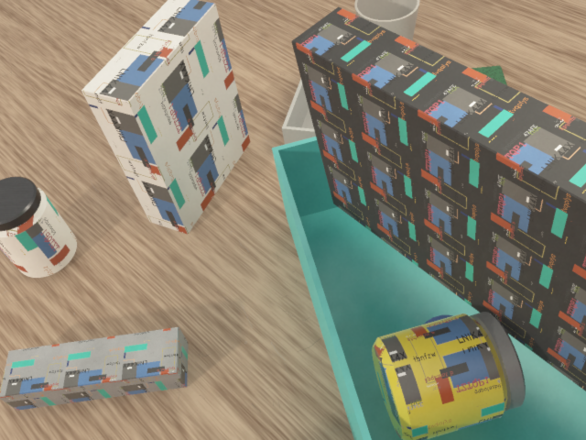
Input: Between the jar at (26, 226) and the box at (95, 368), what's the distance? In metres, please.
Output: 0.174 meters
Input: Between the surface at (48, 223) and the surface at (117, 25), what's the distance? In metres, please.
Output: 0.485 meters
Input: Between the surface at (234, 313) and the surface at (233, 153), what's the distance? In metres, please.
Output: 0.222 meters
Input: Between the surface at (244, 57) and the surface at (91, 391), what's the distance? In metres, please.
Output: 0.545 meters
